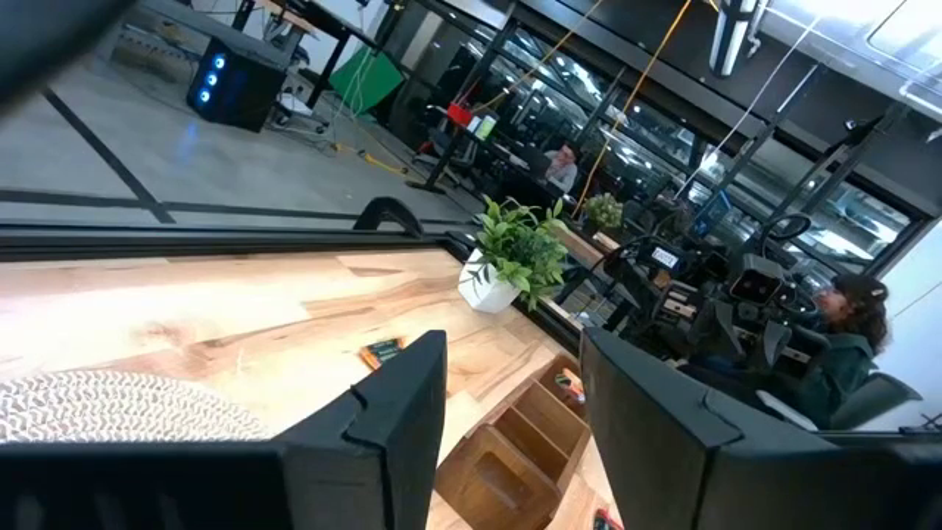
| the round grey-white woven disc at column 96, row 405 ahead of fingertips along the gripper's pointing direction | 4.1 in. |
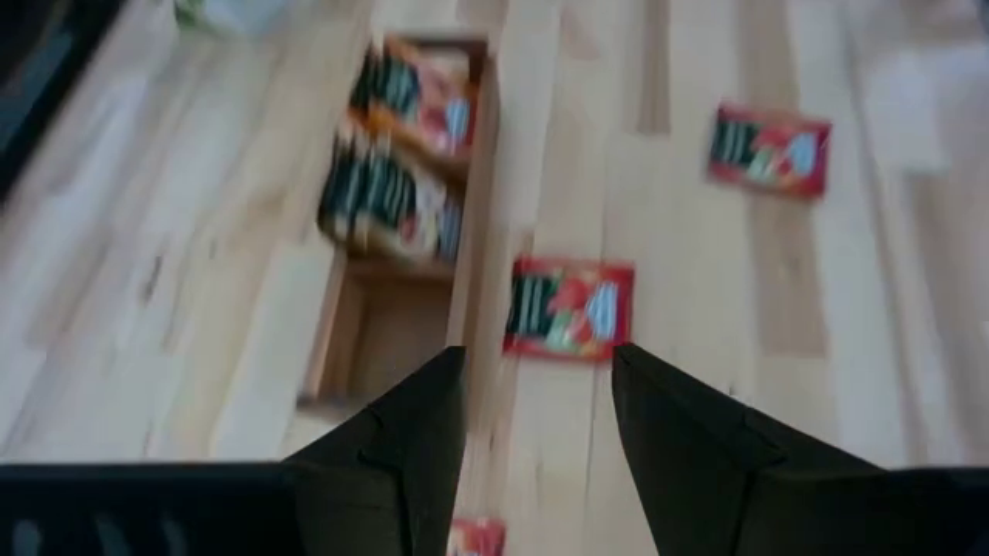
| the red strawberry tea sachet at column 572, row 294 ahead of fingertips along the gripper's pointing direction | 7.5 in. |
